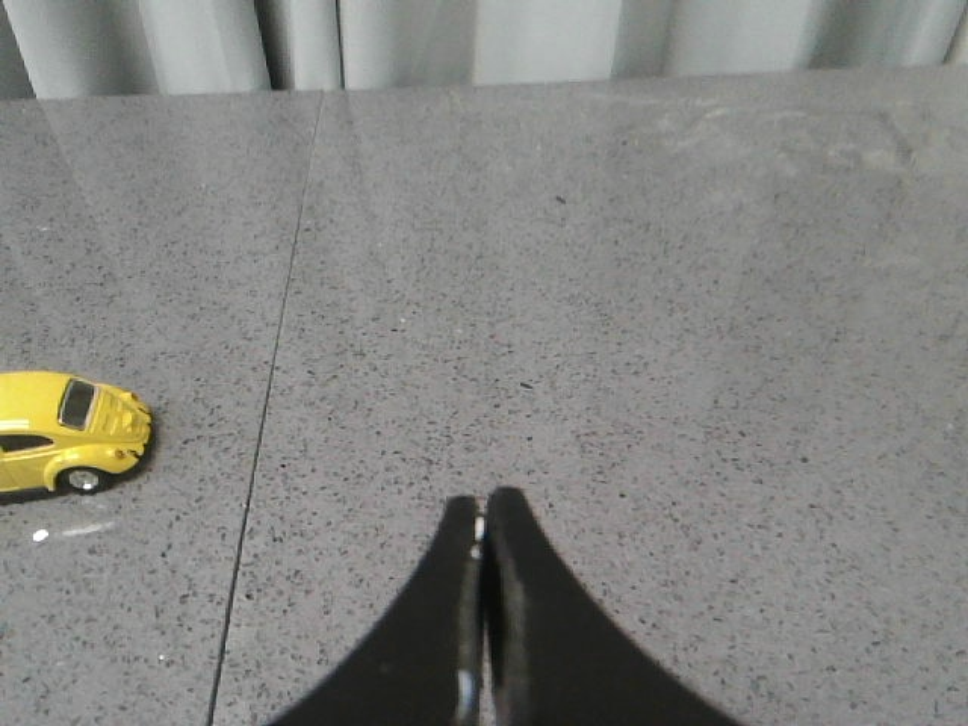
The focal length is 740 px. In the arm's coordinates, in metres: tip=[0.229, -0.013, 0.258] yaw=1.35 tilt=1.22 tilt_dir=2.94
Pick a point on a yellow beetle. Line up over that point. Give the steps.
Yellow beetle: pixel (71, 431)
Spot straight below the gripper: below the image
Error right in the image ≈ -0.174 m
Error up in the image ≈ 0.138 m
Image right, in the arm's axes = (cos(yaw), sin(yaw)) = (cos(1.35), sin(1.35)) = (0.219, 0.976)
Image up, in the arm's axes = (-sin(yaw), cos(yaw)) = (-0.976, 0.219)
Move = error right × image right + error up × image up = -0.174 × (0.219, 0.976) + 0.138 × (-0.976, 0.219) = (-0.173, -0.140) m
New position = tip + move = (0.229, -0.013) + (-0.173, -0.140) = (0.056, -0.153) m
Length of the move = √((-0.173)² + (-0.140)²) = 0.223 m
Lined up before moving (within 0.02 m)? 0.223 ≥ 0.02, so no
